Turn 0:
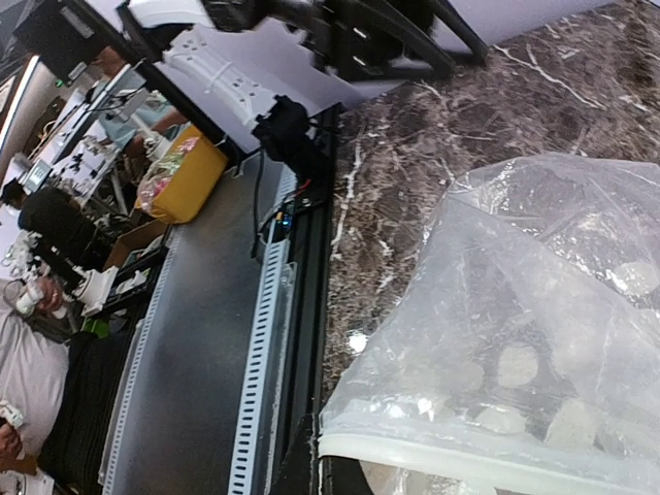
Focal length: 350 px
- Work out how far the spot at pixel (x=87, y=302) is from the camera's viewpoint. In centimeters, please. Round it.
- 89 centimetres
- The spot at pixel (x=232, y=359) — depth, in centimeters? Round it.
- 49 centimetres
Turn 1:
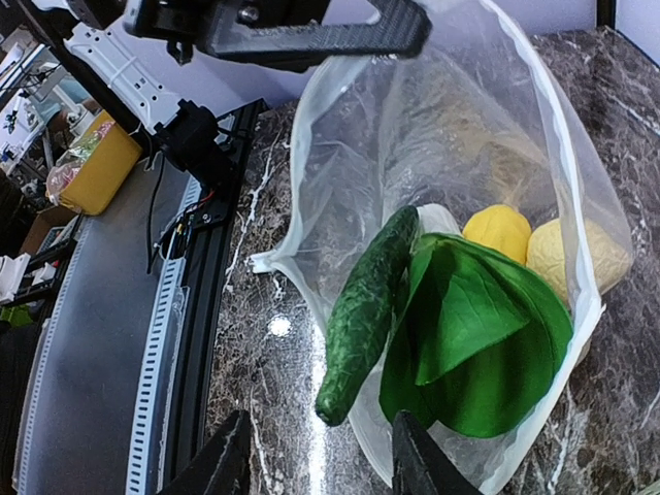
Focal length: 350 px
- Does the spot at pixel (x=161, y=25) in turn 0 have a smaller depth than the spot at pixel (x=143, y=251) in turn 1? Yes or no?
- yes
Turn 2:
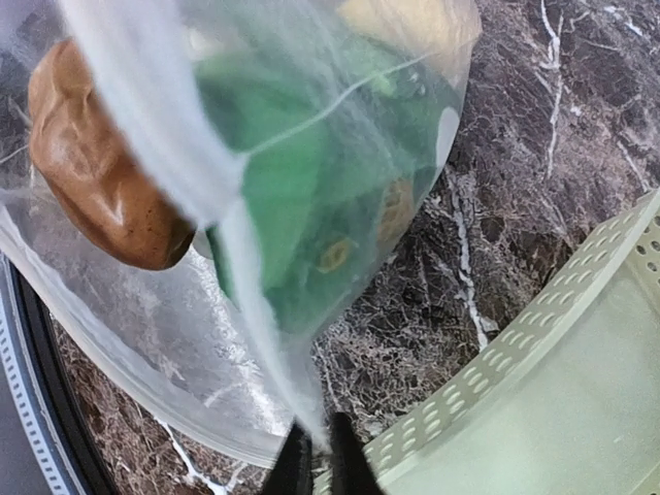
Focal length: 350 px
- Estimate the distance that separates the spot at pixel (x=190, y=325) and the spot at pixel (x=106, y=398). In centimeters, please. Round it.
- 12 centimetres
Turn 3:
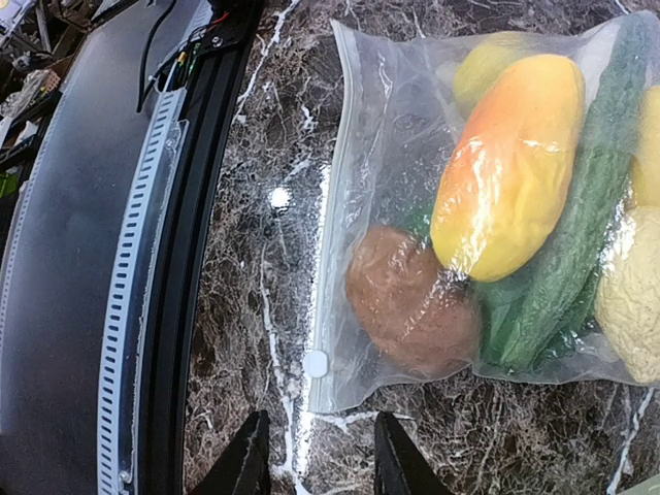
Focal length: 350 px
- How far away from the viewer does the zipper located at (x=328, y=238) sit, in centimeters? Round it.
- 23 centimetres
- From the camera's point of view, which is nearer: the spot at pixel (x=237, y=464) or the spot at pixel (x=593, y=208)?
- the spot at pixel (x=237, y=464)
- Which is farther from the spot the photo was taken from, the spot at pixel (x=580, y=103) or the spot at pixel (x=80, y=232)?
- the spot at pixel (x=80, y=232)
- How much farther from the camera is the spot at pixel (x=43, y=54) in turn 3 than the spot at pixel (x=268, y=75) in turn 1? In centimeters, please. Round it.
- 141 centimetres
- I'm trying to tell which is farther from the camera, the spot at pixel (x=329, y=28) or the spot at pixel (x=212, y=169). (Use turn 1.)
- the spot at pixel (x=212, y=169)
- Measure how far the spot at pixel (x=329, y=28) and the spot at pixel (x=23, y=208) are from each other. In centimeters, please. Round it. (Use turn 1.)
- 297 centimetres
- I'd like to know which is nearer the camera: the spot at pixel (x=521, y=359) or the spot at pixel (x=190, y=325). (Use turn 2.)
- the spot at pixel (x=521, y=359)
